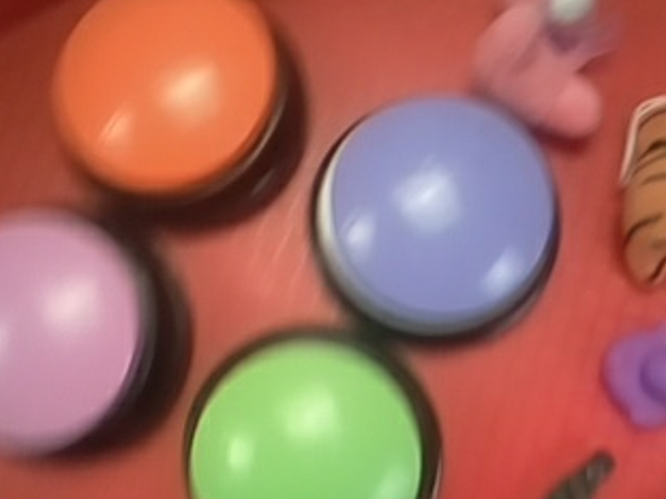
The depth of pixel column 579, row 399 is 23.9 cm.
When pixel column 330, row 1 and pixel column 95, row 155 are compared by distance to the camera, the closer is pixel column 95, row 155.
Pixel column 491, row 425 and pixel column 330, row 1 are 16.7 cm apart.
